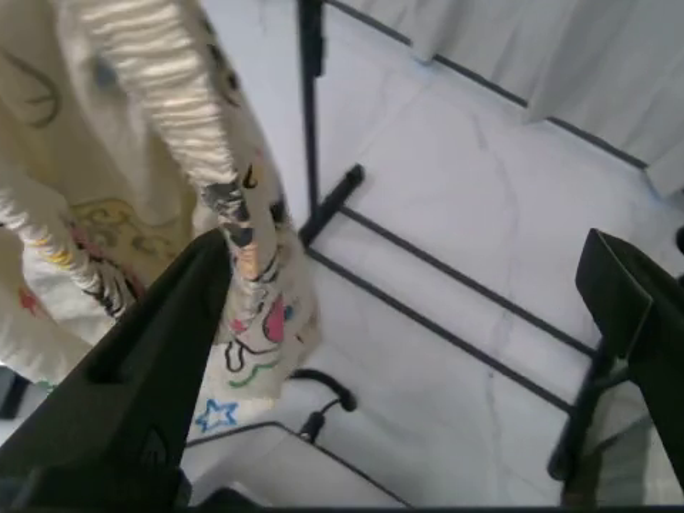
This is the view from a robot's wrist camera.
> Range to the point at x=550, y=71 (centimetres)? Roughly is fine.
117 centimetres, roughly.
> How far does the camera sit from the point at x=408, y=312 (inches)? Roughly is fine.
Estimated at 41 inches.
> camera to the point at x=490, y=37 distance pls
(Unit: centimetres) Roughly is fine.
Roughly 129 centimetres from the viewpoint.
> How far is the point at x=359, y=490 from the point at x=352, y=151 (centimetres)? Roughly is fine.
The distance is about 87 centimetres.
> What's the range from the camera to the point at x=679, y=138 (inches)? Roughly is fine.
I'd estimate 45 inches.
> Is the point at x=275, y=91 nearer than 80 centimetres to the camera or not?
no
